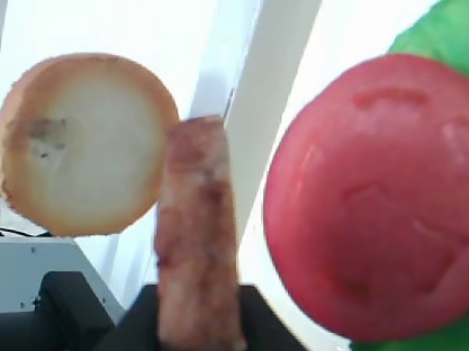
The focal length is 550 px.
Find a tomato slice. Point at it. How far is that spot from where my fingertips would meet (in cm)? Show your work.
Where the fingertips would meet: at (198, 320), depth: about 12.2 cm
Tomato slice: at (397, 190), depth: about 15.6 cm
Ahead = object depth - fingertip depth = 15.6 - 12.2 = 3.4 cm
Right of the fingertips: about 5.6 cm
Down from the fingertips: about -3.0 cm
Total distance = sqrt(ahead^2 + right^2 + down^2) = sqrt(3.4^2 + 5.6^2 + (-3.0)^2) = 7.2 cm
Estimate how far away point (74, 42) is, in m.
0.457
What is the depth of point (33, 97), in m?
0.248
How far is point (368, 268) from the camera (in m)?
0.161
